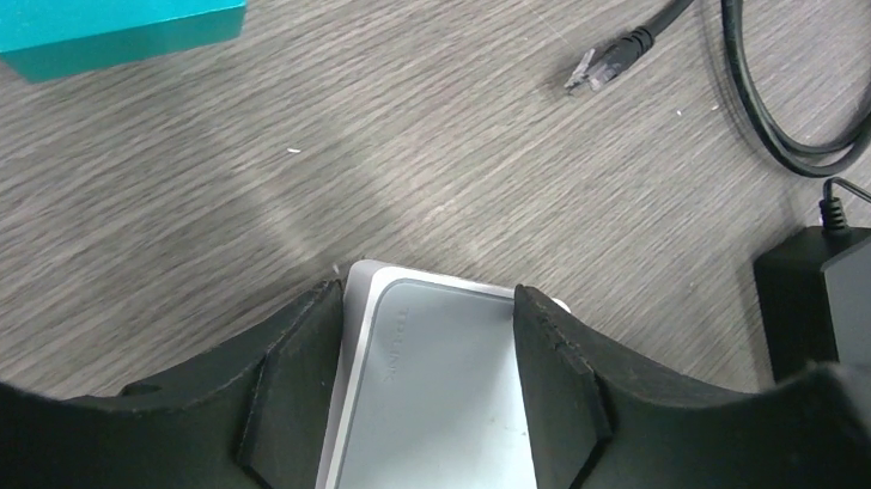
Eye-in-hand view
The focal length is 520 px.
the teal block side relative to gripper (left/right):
left
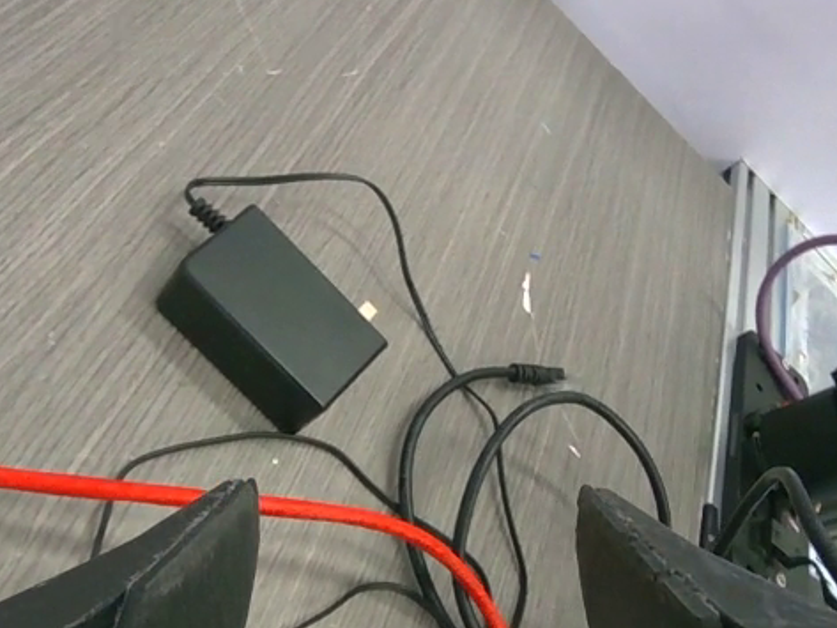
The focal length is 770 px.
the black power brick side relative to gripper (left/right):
left
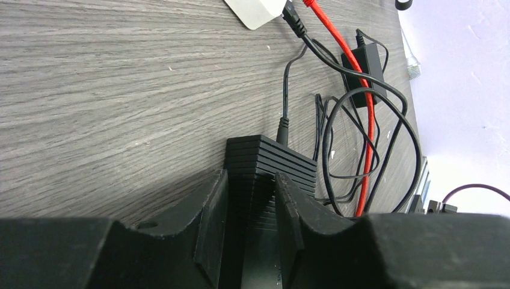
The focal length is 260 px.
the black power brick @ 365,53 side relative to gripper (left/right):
right
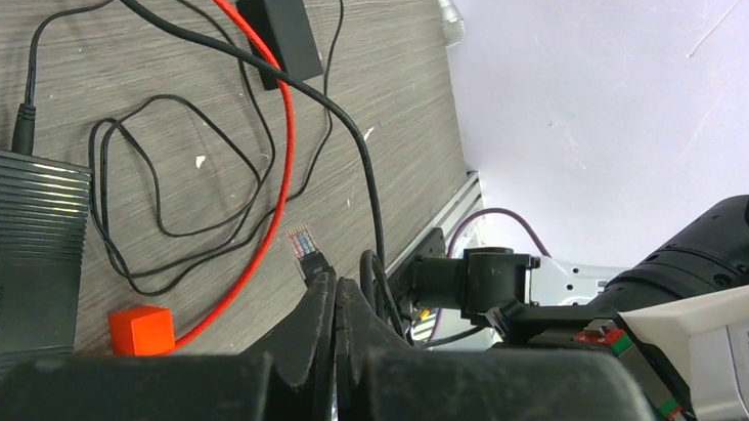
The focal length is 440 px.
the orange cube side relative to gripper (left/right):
left
